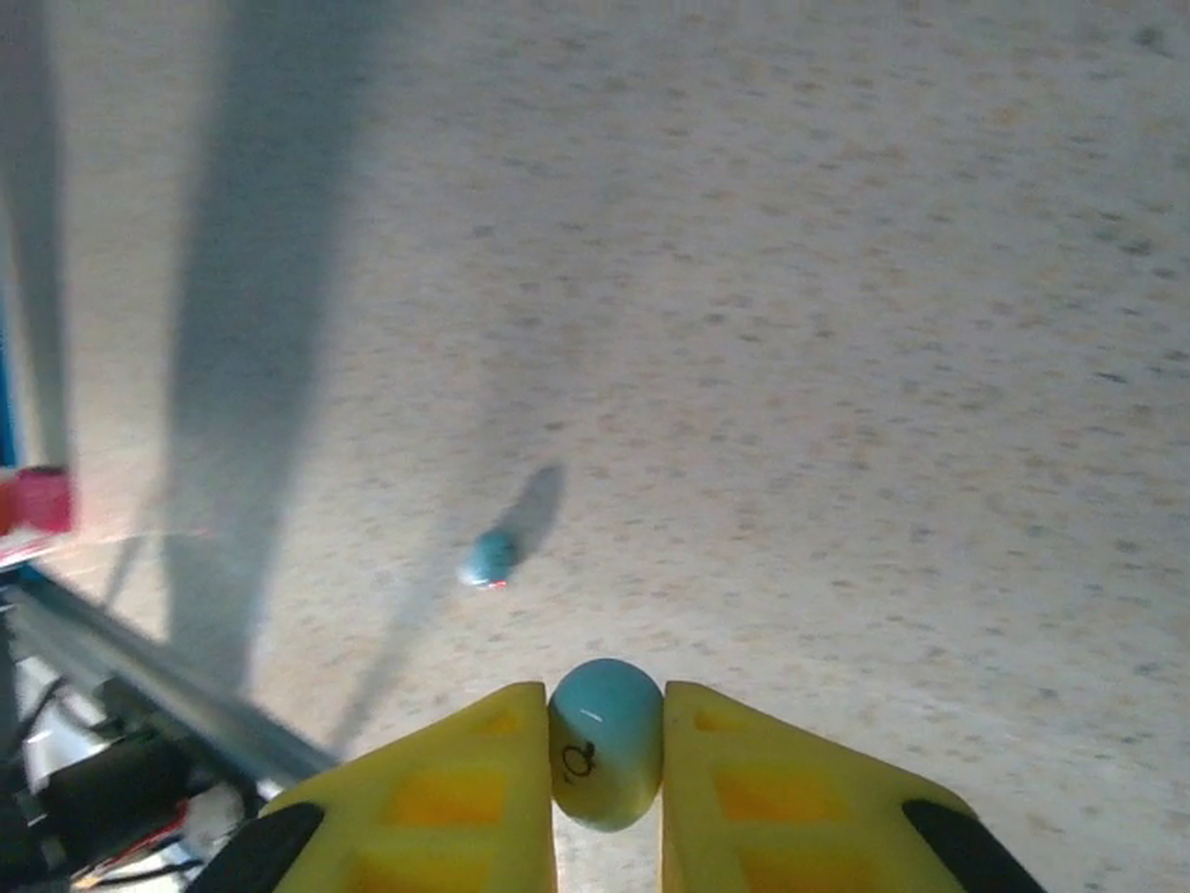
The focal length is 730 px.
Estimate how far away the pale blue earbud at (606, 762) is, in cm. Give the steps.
Physical size ≈ 1.9 cm
Endpoints: (606, 659), (606, 830)
Size in pixels = 830 - 659 = 171 px
Distance = focal length · physical size / size in pixels = 730 · 1.9 / 171 = 8.1 cm
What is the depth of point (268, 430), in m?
0.36
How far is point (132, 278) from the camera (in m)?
0.43
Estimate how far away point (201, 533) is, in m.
0.42
